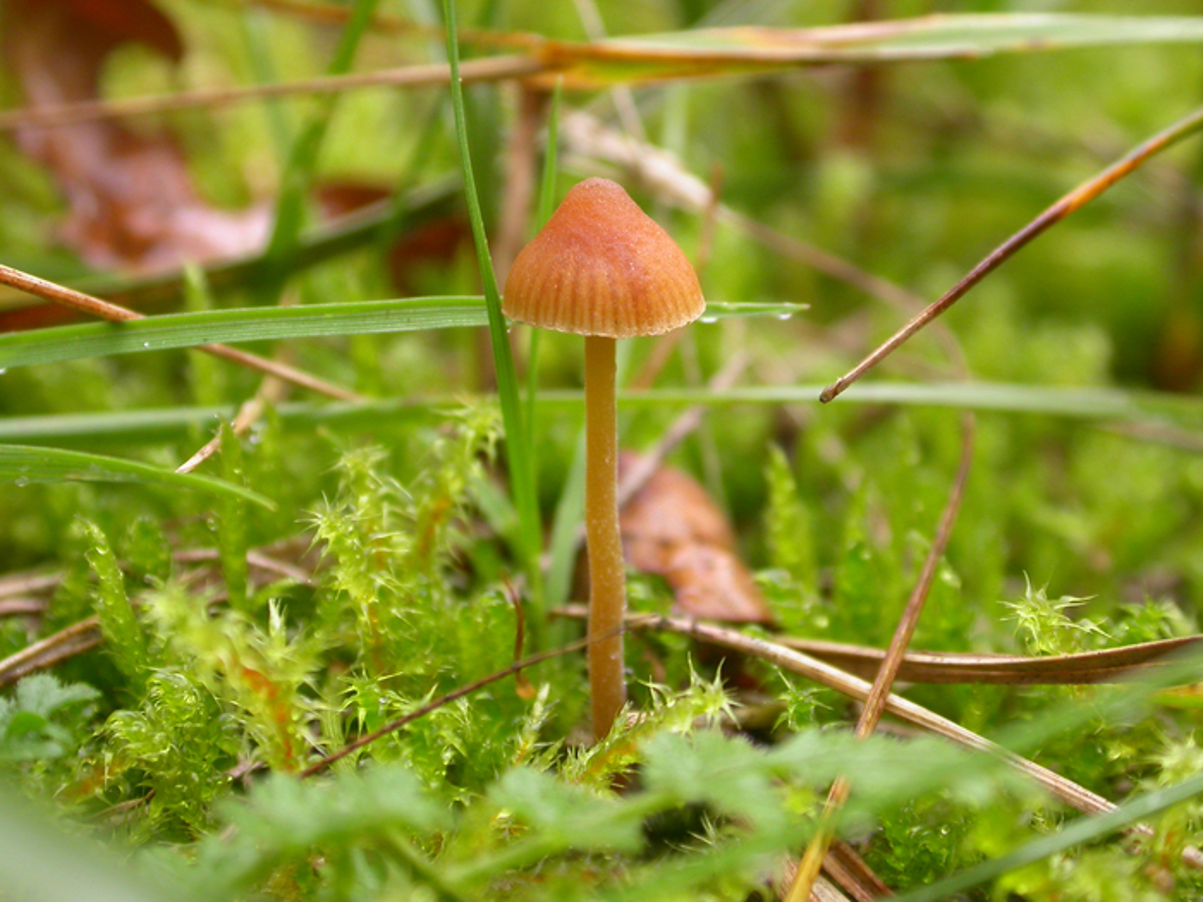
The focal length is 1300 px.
Question: How much more distant than the mushroom at [600, 303] is the dry brown leaf at [688, 547], in centimetres?
Answer: 4

Question: Tell me the distance from the viewpoint to pixel [772, 42]. [centimetres]
Answer: 12

Question: What's the range from the camera to pixel [585, 148], in centimetres?
Answer: 16

Question: What's the camera's distance to pixel [612, 145], in centimetres?
Answer: 16

Question: What is the distance between the camera and pixel [779, 669], in centimetres?
Answer: 10

